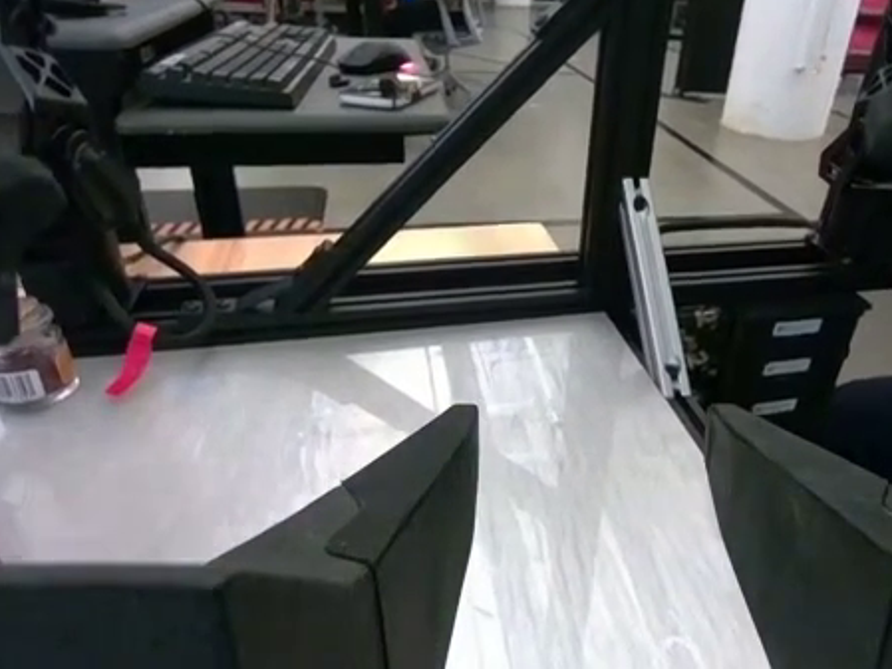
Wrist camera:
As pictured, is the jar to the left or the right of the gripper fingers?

Left.

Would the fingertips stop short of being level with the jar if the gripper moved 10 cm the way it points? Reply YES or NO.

YES.

